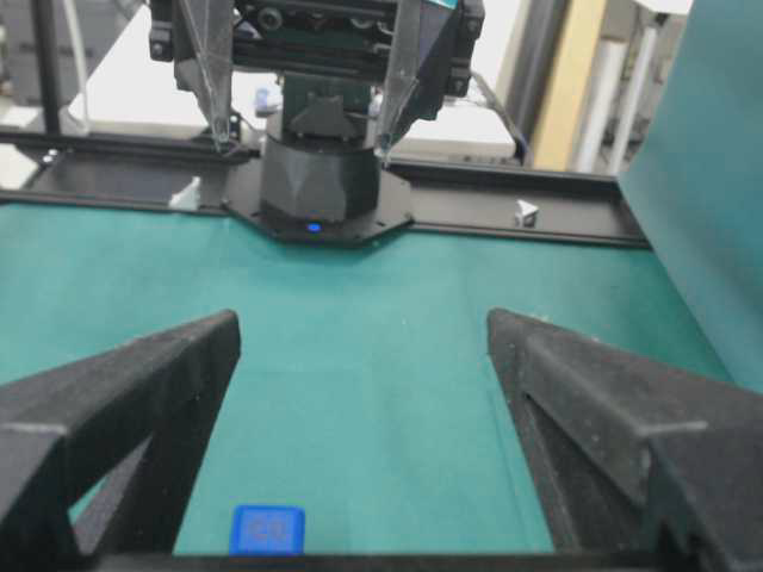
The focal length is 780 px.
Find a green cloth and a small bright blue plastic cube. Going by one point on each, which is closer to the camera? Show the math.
Green cloth: pixel (364, 416), depth ≈ 56.5 cm
Small bright blue plastic cube: pixel (266, 530), depth ≈ 40.9 cm
Compare the depths: 40.9 < 56.5
Answer: small bright blue plastic cube
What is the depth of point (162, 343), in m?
0.125
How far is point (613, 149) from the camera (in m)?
1.863
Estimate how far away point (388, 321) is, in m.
0.667
